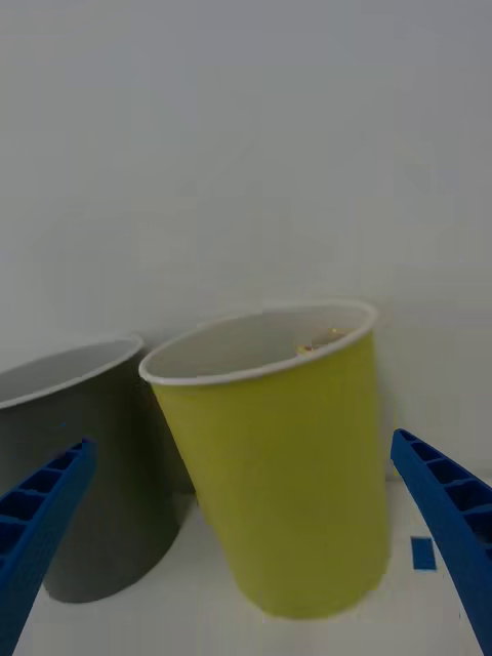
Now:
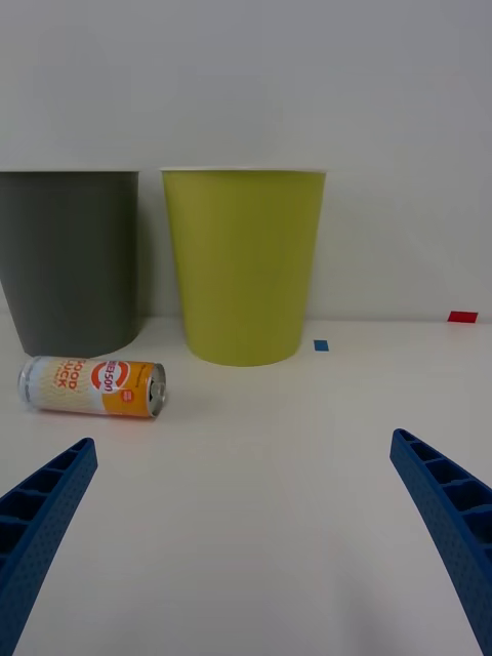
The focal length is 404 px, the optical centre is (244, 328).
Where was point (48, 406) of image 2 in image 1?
out of view
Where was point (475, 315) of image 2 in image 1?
out of view
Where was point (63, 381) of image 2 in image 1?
out of view
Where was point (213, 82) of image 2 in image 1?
[216, 221]
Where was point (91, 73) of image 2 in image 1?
[86, 245]
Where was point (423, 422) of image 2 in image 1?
out of view
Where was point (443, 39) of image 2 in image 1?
out of view
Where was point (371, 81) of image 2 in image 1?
[425, 166]
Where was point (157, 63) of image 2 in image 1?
[149, 217]
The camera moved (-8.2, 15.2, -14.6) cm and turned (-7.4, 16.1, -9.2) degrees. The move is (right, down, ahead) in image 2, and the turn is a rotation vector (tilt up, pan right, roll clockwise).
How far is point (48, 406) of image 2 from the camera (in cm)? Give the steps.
Same point in image 1: out of view, so can't triangulate
Estimated depth ≈ 38.6 cm
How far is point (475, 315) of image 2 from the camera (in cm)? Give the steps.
Same point in image 1: out of view, so can't triangulate
Estimated depth ≈ 64.9 cm
